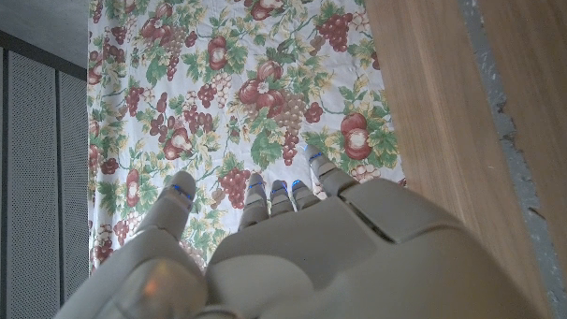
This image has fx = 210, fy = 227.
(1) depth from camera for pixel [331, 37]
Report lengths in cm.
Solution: 50.8 centimetres
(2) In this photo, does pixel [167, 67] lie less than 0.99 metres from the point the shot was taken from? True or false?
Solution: True
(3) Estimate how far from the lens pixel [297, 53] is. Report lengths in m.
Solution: 0.517 metres
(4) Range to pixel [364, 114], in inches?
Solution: 18.5 inches
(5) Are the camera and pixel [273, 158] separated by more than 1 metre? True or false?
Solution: False
